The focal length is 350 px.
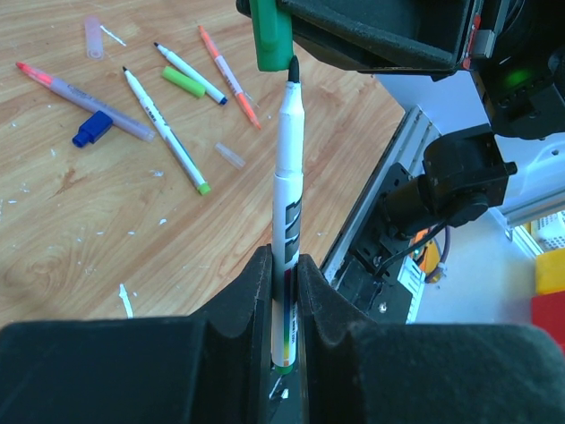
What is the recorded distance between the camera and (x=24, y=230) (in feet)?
0.731

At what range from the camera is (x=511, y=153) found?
0.335 metres

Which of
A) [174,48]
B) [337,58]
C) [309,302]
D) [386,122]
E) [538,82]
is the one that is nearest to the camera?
[309,302]

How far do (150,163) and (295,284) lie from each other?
0.686 ft

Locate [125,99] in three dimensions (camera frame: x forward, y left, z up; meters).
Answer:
(0.304, 0.136, 0.097)

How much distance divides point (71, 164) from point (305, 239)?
215 mm

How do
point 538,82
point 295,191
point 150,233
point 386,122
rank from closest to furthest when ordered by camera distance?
point 295,191
point 538,82
point 150,233
point 386,122

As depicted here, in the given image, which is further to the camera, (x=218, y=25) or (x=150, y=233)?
(x=218, y=25)

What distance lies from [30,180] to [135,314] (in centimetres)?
11.5

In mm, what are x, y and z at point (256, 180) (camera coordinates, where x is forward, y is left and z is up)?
(353, 26, 32)

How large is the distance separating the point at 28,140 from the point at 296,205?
229 mm

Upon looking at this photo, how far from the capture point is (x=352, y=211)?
424 millimetres

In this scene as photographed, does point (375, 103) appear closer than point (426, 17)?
No

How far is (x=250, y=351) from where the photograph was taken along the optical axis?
0.250 ft

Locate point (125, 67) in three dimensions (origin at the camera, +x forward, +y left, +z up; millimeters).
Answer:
(318, 142, 131)

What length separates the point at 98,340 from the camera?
0.034 metres

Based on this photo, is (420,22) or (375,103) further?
(375,103)

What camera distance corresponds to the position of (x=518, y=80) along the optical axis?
0.220 m

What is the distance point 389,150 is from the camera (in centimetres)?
53.6

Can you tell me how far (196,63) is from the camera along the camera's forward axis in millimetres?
371

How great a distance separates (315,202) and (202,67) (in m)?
0.189

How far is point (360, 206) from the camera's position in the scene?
42.8cm

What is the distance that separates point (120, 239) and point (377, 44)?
218mm
